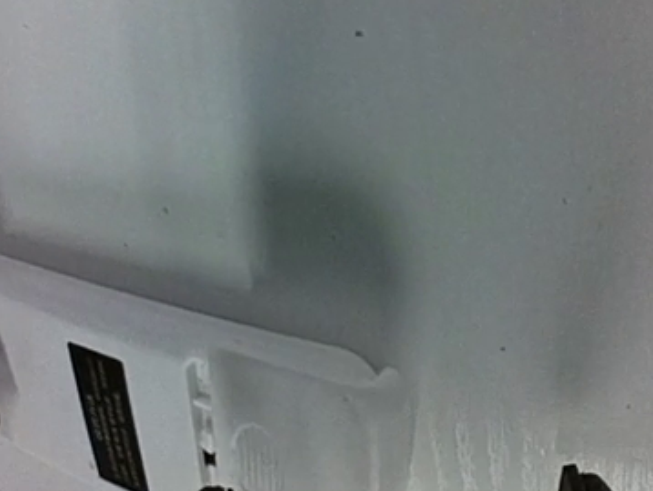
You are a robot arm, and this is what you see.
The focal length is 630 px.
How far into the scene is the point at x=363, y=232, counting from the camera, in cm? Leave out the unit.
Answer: 11
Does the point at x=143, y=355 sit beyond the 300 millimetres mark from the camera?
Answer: no
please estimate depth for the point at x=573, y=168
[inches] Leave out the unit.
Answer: 4
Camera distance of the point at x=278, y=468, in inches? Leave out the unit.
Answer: 4
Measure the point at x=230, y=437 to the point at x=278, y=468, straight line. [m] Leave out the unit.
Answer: 0.01
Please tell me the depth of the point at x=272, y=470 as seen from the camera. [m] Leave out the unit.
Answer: 0.11
